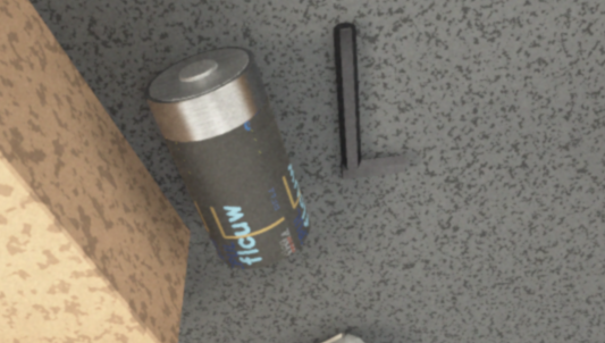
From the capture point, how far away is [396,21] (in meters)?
0.192

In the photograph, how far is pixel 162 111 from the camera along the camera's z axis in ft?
0.555

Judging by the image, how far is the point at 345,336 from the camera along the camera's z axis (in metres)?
0.252

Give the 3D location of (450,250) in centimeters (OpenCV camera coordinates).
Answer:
(5.6, 3.0, 24.1)

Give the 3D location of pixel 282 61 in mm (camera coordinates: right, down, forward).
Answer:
(-6, -34, 196)

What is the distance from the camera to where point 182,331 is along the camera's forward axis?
9.97 inches

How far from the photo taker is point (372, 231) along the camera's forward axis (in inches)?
9.19

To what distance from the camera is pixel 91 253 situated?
0.156 m

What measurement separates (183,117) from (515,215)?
13.3 cm

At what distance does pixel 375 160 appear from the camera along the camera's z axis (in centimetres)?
21.3

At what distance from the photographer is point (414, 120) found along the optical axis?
0.690 feet
